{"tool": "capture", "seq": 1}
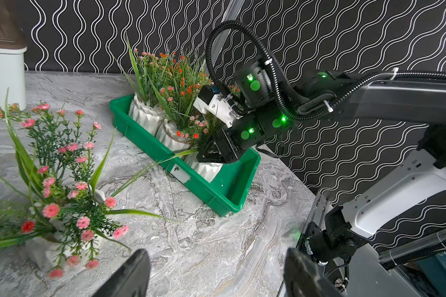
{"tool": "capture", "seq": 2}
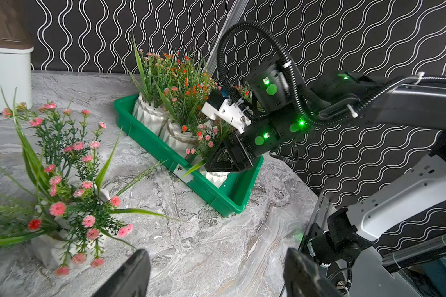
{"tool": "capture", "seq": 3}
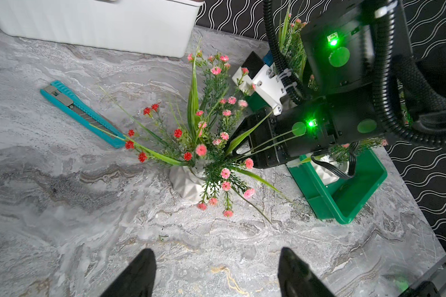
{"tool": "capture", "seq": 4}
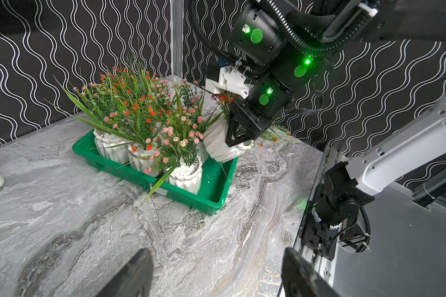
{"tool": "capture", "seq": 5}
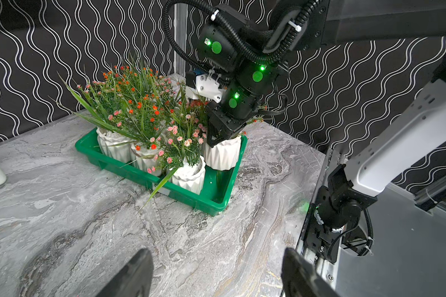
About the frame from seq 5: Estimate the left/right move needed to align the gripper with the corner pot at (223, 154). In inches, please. About 0.4 inches to the right.
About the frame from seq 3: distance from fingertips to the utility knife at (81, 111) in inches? About 12.8 inches from the utility knife at (81, 111).
